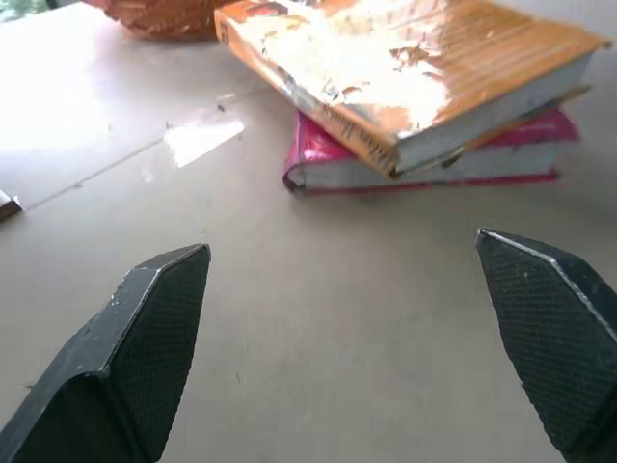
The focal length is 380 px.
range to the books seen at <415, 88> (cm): 18.9
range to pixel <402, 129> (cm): 16.8
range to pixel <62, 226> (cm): 21.8
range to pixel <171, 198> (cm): 22.5
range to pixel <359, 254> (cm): 18.6
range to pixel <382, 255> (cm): 18.5
